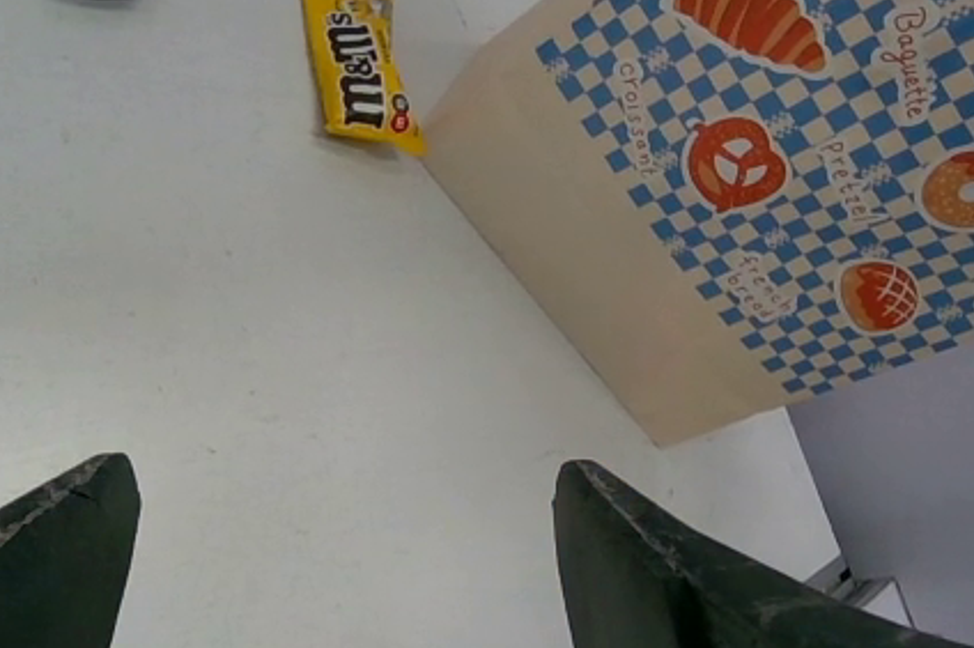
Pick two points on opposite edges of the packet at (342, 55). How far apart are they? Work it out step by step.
Physical span ≈ 4.7 cm
Edges: (313, 62), (390, 46)
Apparent span = √((390 - 313)² + (62 - 46)²) = 79 px
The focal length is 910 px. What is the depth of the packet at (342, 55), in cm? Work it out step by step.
Distance = focal length · physical span / apparent span = 910 · 4.7 / 79 = 54.1 cm
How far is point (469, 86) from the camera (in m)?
0.537
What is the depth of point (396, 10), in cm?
59.3
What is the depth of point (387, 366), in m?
0.483
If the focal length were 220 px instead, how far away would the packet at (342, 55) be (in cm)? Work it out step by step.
Distance = focal length · physical span / apparent span = 220 · 4.7 / 79 = 13.1 cm
